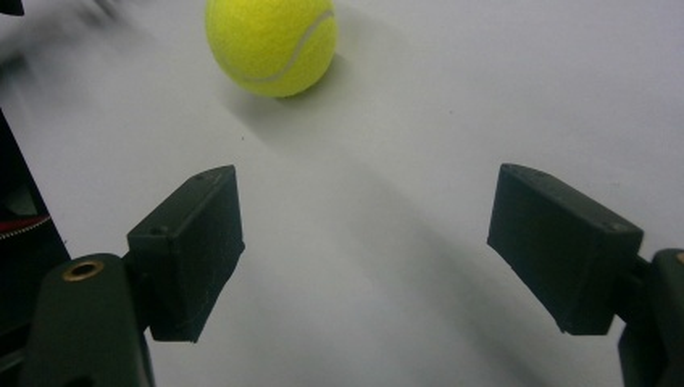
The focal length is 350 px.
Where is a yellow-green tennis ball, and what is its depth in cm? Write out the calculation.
Pixel: (271, 36)
Edge pixels: (212, 48), (333, 48)
Size in pixels = 333 - 212 = 121 px
Physical size ≈ 5.7 cm
Distance from the camera = focal length · physical size / size in pixels = 350 · 5.7 / 121 = 16.5 cm
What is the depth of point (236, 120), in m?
0.202
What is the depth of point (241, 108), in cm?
20.6
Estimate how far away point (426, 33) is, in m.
0.194
